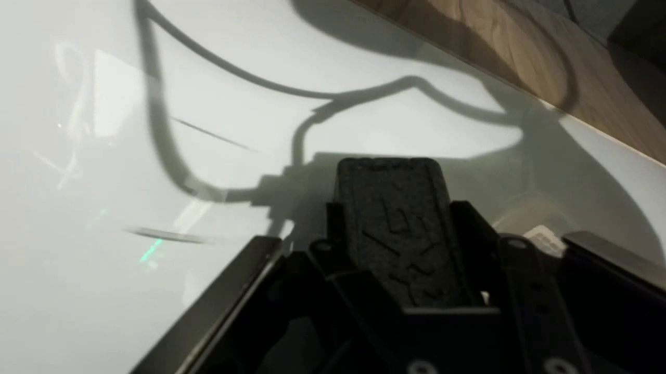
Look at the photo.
Where along the depth axis is the spot at <178, 335>, counting from the camera? Use cm.
8.5

At what distance from the camera does the spot at <259, 271> appear? Use cm.
10.8

Quick one: depth of the board eraser at pixel <391, 187>? Use cm.
16.9

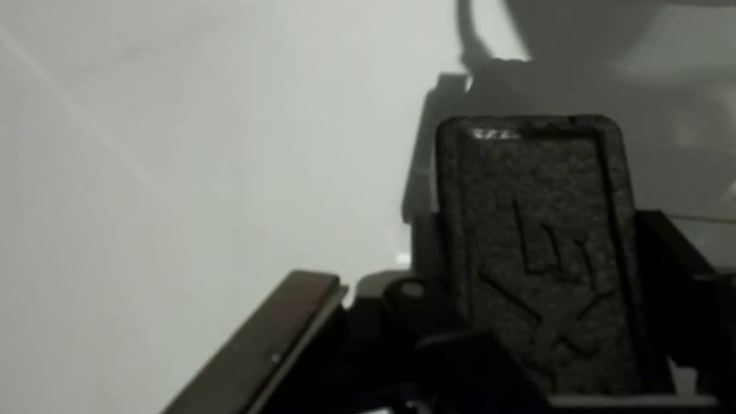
Where along the depth axis is the dark block at pixel <530, 204>, counting from the camera? Use cm.
15.6

At what distance from the camera does the spot at <265, 343> appear? Use cm.
10.8

Quick one: depth of the spot at <483, 209>? Use cm.
15.6

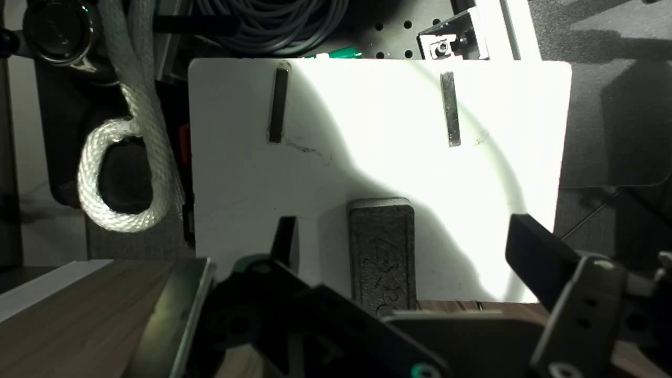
Where along the depth axis is the white board at pixel <252, 195>, counting from the camera? Use cm.
32.2

At what distance from the camera does the dark block at pixel <381, 251> appear? Use cm.
30.0

Quick one: depth of the spot at <378, 255>? Use cm.
30.0

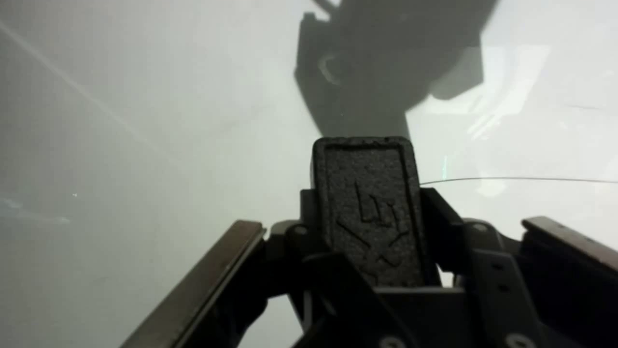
Where along the depth axis is the spot at <365, 215>, counting from the camera? Use cm.
15.7

At what distance from the camera does the black rectangular block at pixel <364, 162> appear? Use cm.
17.2

Quick one: depth of the spot at <408, 205>? Use cm.
16.1

